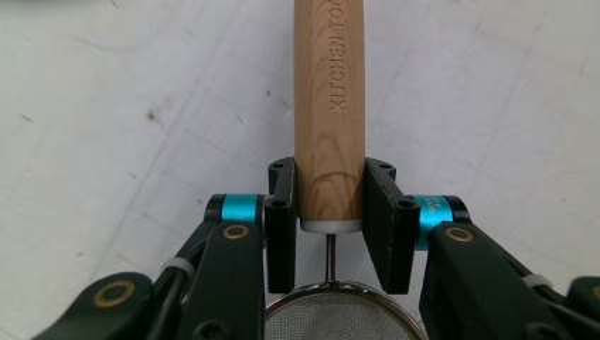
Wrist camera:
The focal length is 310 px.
- From the camera, how far is pixel (360, 199)?
1. 15.4 cm
2. 9.3 cm
- 2
- Estimate how far pixel (95, 194) lies from pixel (227, 46) in the physical scene.
1. 8.8 cm
2. 22.9 cm
3. 14.2 cm
4. 5.4 cm
- 1
- Okay, pixel (432, 312) versus pixel (55, 197): which one's closer to the camera?
1. pixel (55, 197)
2. pixel (432, 312)
- 2
